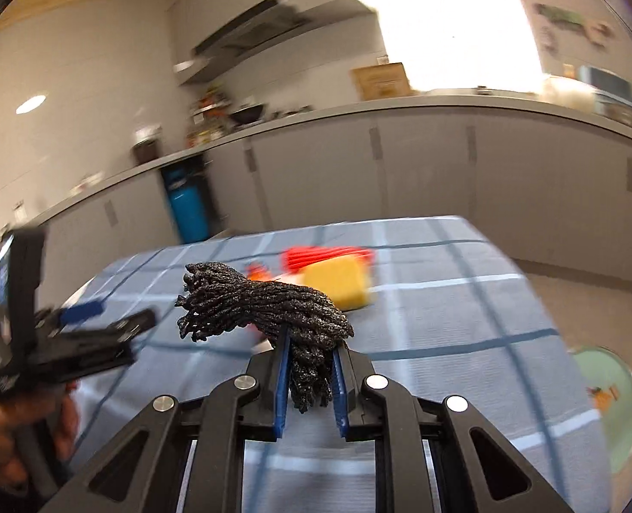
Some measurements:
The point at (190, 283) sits 14.6 cm from the camera.
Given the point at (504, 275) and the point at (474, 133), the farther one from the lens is the point at (474, 133).
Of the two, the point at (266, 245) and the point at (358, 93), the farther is the point at (358, 93).
